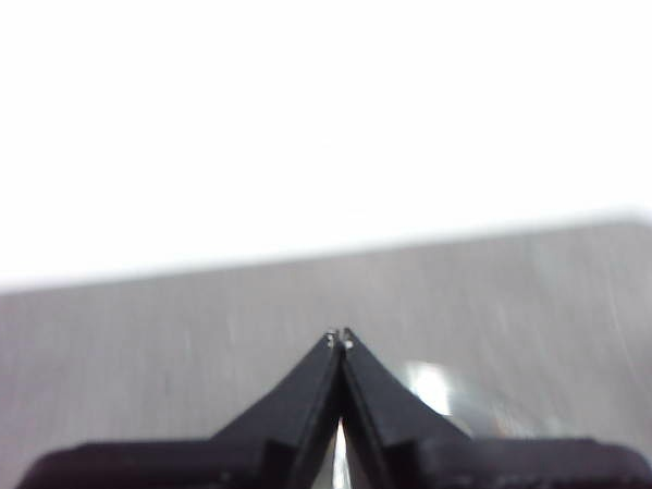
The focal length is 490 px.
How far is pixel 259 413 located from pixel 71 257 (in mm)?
818

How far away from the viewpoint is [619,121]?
3.391ft

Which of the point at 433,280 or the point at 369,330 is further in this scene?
the point at 433,280

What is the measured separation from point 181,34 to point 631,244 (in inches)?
34.73

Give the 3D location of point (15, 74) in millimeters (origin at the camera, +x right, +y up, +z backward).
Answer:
(-406, 223, -659)

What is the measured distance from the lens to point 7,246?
2.499 feet

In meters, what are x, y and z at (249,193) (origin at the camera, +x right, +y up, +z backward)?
(-0.132, 0.089, -0.861)

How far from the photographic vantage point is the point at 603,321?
735mm

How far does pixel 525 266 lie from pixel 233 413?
563mm

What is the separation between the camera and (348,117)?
849 mm

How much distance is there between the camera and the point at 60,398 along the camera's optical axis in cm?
59.2

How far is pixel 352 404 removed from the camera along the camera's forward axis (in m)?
0.097

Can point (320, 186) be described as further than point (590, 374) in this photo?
Yes

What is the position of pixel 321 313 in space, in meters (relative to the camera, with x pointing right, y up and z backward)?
(-0.006, -0.102, -0.735)

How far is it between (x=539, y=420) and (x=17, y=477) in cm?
56.5

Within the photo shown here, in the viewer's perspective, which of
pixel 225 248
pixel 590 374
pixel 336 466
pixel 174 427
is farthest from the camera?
pixel 225 248

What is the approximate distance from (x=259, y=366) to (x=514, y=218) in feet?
2.096

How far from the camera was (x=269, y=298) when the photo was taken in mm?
764

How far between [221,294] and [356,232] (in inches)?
11.81

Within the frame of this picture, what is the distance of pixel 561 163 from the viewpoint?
1.050m

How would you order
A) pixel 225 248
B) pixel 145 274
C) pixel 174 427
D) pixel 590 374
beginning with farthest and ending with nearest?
pixel 225 248
pixel 145 274
pixel 590 374
pixel 174 427

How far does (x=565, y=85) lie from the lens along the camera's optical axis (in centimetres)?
95.0

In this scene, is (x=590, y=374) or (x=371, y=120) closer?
(x=590, y=374)
